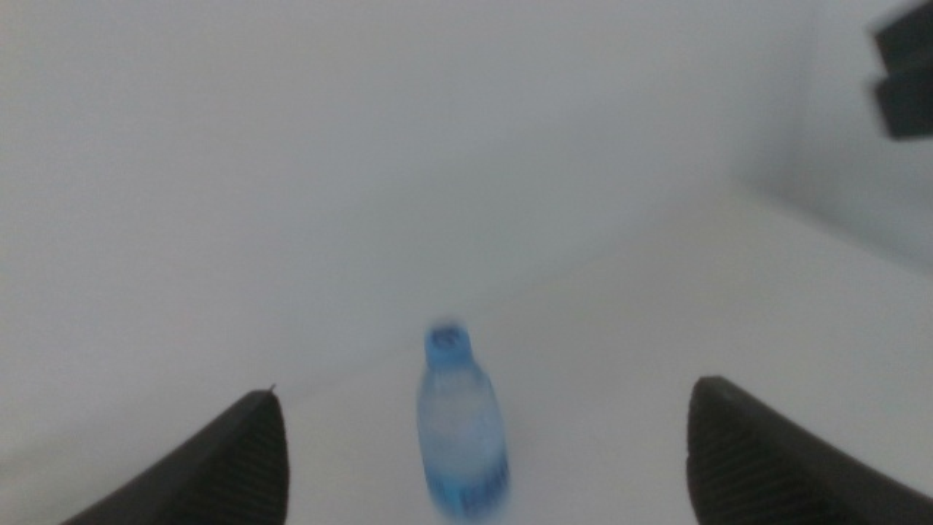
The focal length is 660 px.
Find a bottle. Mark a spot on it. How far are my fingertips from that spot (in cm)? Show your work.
Where the fingertips would meet: at (494, 423), depth ≈ 11.9 cm
Bottle: at (461, 430), depth ≈ 45.8 cm
Ahead = object depth - fingertip depth = 45.8 - 11.9 = 33.9 cm
Right of the fingertips ≈ -1.2 cm
Down from the fingertips ≈ 8.6 cm
Distance = sqrt(ahead^2 + right^2 + down^2) = sqrt(33.9^2 + (-1.2)^2 + 8.6^2) = 35.0 cm
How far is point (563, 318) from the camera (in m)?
0.696
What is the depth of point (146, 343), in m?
0.548
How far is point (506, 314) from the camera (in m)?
0.713
